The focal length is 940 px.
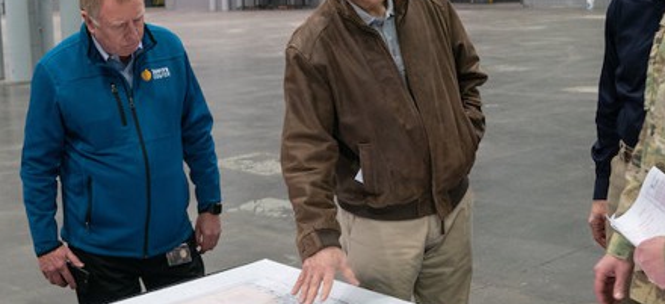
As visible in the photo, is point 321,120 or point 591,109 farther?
point 591,109

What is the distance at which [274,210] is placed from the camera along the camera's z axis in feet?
20.5

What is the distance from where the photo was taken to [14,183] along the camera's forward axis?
7.06 m

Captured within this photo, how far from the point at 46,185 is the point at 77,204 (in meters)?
0.14

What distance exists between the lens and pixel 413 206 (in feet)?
9.09

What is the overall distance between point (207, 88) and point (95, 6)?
31.2 feet

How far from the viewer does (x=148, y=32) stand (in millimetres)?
3033

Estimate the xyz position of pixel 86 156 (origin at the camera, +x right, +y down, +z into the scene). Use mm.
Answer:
(-772, 16, 2912)

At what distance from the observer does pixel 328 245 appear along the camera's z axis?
253 cm

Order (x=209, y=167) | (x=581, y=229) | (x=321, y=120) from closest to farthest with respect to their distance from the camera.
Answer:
(x=321, y=120) < (x=209, y=167) < (x=581, y=229)

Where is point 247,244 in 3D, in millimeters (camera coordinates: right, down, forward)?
(-495, 531, 5450)

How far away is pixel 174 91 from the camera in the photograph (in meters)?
3.02

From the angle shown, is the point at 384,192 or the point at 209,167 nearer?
the point at 384,192

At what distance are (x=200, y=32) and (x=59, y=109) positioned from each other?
19.8 metres

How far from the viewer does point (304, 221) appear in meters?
2.58

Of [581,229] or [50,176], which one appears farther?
[581,229]

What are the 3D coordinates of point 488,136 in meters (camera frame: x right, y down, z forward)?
(1.38, -0.14, 8.62)

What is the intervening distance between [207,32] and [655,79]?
2059cm

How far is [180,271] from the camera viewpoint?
3106 mm

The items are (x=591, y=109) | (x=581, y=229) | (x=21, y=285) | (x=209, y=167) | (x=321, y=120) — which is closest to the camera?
(x=321, y=120)

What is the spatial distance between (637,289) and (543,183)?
4.70 m

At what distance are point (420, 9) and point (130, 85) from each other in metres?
0.92

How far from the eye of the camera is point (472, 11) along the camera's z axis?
2821 cm
